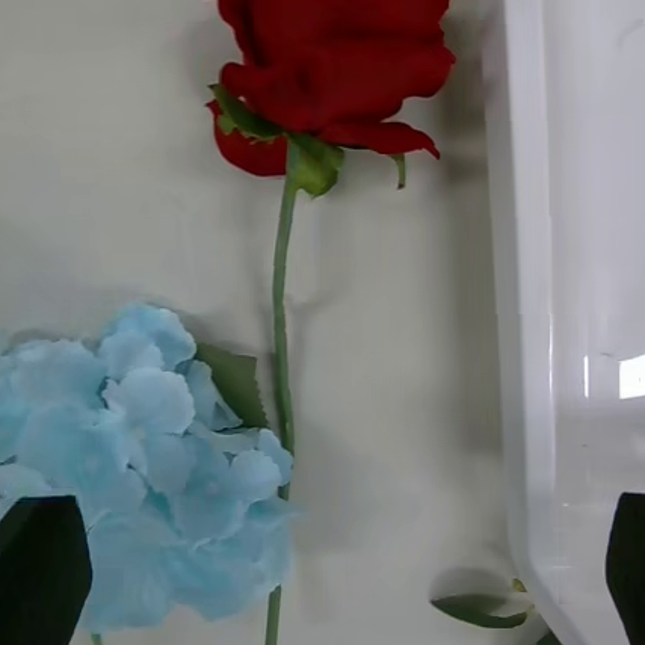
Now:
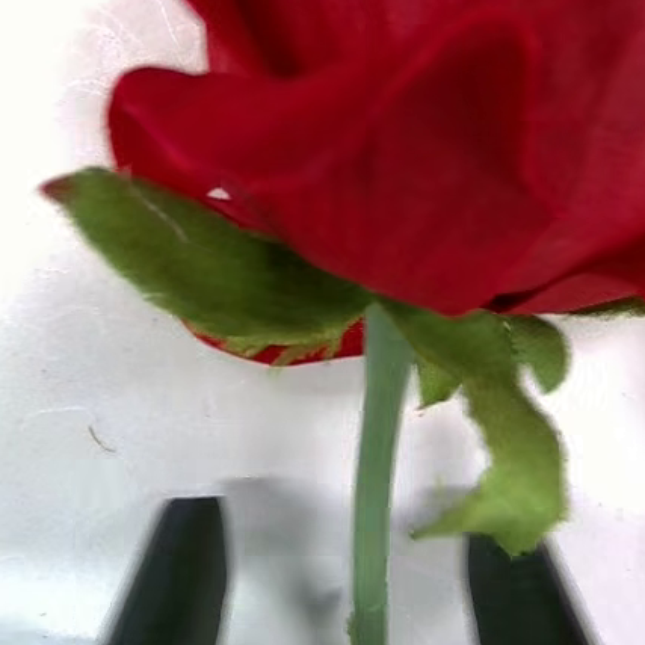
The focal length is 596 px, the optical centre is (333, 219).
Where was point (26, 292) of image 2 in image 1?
[159, 136]
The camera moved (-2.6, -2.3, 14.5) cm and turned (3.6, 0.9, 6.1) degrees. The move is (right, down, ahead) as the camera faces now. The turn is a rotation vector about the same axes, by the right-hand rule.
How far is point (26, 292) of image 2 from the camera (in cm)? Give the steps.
In image 1: (159, 136)
Lens distortion: small
Corrected for the turn = (159, 136) rotated by (-3.6, -0.9, -6.1) degrees = (144, 193)
Parallax in x = 144 - 26 = 118 px
Pixels from centre = 144 - 333 = -189 px
Depth = (focal length * move right - pixels from centre * move ahead) / parallax = (596 * (-2.6) - (-189) * 14.5) / 118 = (-1549.6 - (-2740.5)) / 118 = 1190.9 / 118 = 10.1 cm
